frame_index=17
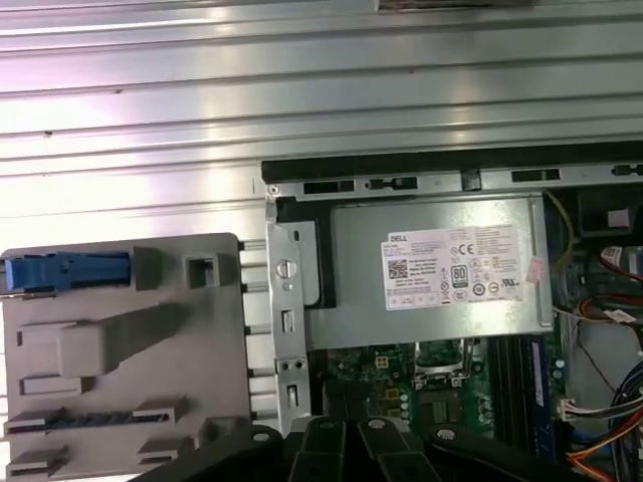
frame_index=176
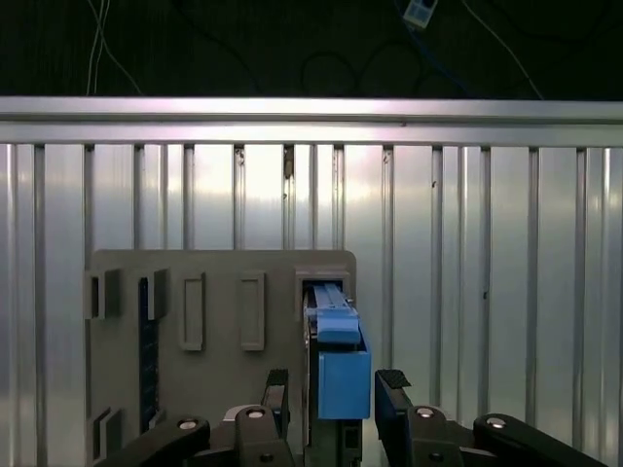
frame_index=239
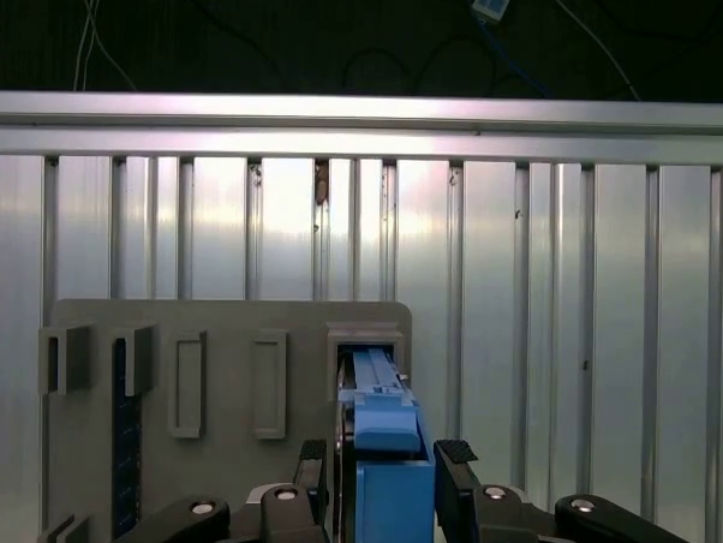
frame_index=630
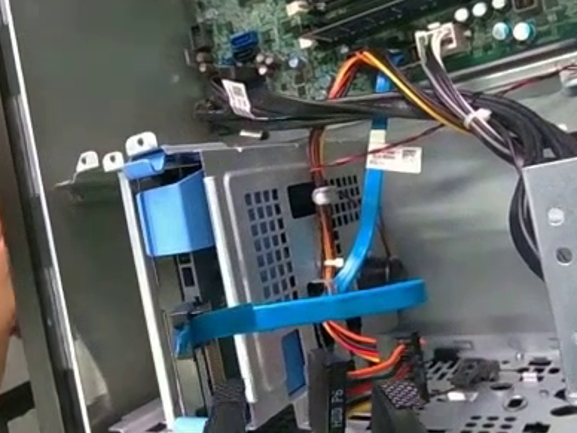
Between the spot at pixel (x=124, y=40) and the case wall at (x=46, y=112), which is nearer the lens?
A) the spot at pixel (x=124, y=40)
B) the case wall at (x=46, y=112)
B)
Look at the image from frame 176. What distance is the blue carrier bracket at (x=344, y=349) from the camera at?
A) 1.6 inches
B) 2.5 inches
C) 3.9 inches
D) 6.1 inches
D)
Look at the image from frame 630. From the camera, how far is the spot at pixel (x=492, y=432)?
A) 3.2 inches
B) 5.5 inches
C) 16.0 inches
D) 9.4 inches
D)
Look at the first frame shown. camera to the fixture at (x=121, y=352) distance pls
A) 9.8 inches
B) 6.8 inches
A)
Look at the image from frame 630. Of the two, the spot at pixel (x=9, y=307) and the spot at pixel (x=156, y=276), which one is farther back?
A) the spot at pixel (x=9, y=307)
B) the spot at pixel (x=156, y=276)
A)
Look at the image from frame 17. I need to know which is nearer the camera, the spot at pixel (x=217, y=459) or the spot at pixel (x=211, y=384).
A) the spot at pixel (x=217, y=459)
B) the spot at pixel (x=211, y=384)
A)
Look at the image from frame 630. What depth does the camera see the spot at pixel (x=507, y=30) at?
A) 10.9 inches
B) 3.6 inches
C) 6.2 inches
A)
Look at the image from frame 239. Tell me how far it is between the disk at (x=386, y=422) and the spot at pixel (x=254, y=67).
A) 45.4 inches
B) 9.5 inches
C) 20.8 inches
A)
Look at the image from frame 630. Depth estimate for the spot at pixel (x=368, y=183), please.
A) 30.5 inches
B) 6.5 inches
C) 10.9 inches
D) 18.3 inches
C)
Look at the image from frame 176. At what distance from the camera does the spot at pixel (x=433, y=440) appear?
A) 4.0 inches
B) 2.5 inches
A)
